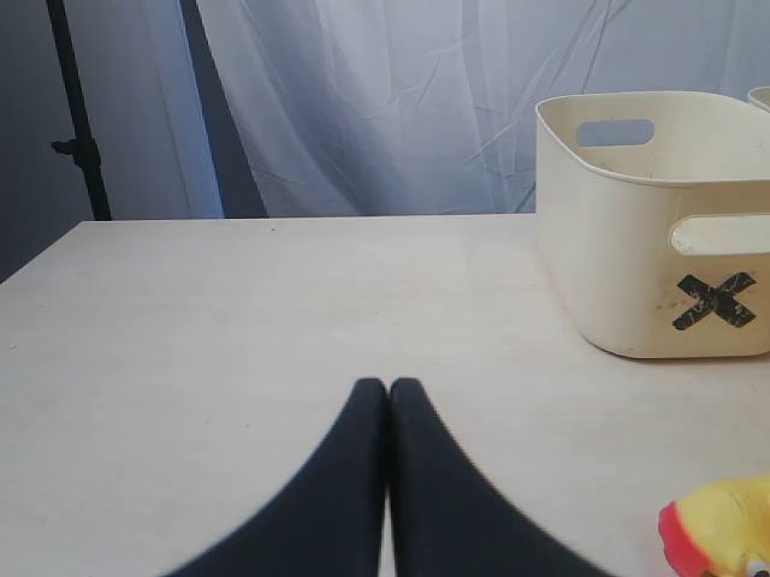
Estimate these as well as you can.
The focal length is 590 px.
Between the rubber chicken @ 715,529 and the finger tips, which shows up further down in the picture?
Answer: the rubber chicken @ 715,529
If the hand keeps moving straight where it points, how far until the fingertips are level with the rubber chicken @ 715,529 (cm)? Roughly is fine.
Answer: 12 centimeters
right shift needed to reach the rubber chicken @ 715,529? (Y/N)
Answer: Y
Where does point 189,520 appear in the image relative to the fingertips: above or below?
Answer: below
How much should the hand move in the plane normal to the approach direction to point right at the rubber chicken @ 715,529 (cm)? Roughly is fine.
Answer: right by 15 centimeters; down by 14 centimeters
